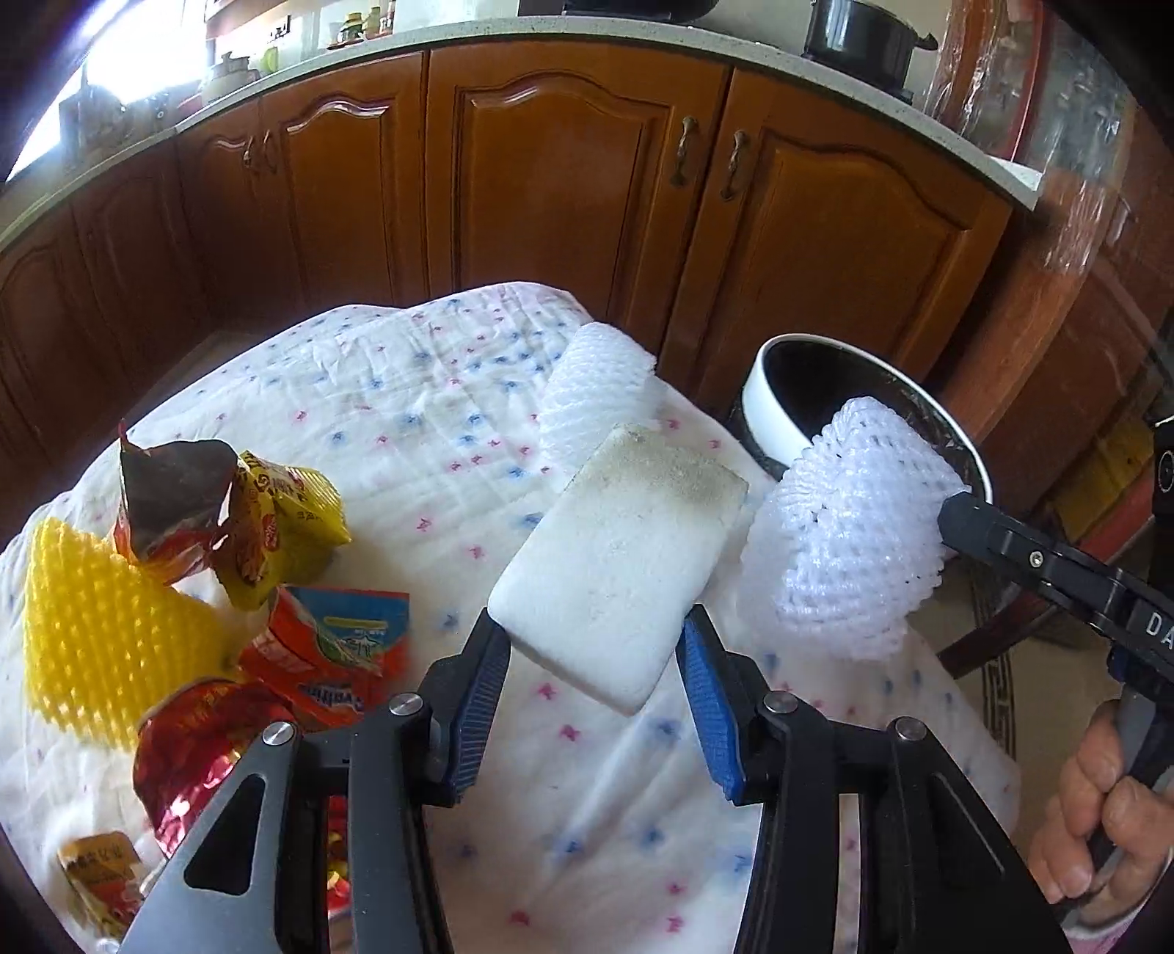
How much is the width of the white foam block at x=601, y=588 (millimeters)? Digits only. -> 47
